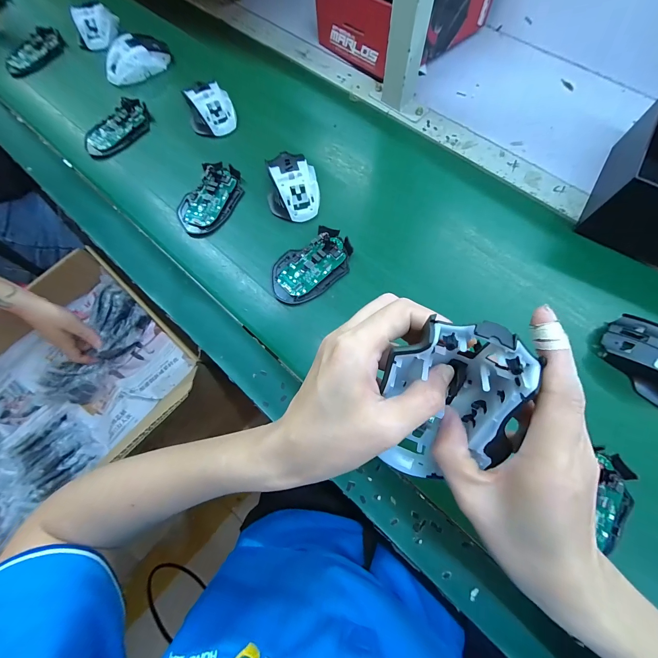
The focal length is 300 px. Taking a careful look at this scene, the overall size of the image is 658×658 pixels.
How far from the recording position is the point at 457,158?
0.45 metres

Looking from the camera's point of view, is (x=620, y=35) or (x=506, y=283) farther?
(x=620, y=35)

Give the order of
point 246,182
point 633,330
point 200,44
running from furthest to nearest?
point 200,44
point 246,182
point 633,330

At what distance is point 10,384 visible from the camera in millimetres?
587

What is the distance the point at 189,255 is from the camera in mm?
403

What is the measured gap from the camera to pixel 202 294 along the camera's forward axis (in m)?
0.38

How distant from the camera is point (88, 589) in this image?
0.19 meters

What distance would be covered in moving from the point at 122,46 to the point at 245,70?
0.655 ft

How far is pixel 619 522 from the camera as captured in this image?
11.07 inches

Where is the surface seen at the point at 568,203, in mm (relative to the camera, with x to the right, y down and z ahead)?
(331, -174, 412)

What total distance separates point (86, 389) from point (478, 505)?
0.67 metres

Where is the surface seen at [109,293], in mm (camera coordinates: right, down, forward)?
(-432, -69, 586)

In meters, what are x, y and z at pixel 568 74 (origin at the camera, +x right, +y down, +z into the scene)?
(0.407, -0.433, 0.506)

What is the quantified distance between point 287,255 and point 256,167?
0.16 meters

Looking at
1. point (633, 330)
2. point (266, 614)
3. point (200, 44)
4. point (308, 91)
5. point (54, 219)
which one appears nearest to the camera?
point (266, 614)

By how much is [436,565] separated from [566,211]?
0.46 m

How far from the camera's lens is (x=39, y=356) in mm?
602

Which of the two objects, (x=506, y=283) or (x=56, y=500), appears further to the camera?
(x=506, y=283)

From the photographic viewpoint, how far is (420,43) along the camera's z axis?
406 mm

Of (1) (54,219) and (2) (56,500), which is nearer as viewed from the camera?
(2) (56,500)

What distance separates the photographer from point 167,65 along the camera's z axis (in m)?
0.53

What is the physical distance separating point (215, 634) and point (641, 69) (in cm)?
100.0

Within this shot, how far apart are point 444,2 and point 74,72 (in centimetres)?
66.9
